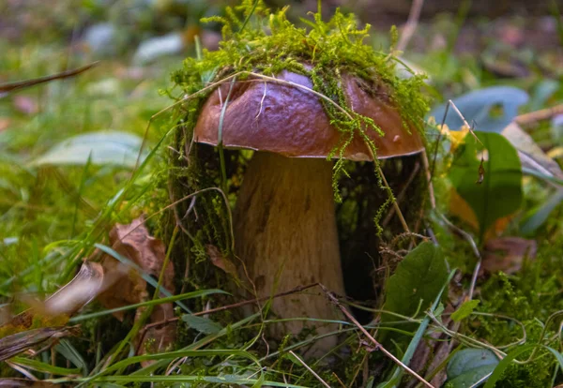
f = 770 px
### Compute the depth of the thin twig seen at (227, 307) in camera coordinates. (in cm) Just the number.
32.7

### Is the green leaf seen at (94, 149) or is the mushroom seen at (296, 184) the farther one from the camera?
green leaf

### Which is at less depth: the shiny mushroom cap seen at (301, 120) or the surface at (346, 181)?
shiny mushroom cap seen at (301, 120)

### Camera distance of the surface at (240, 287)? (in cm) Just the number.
34.2

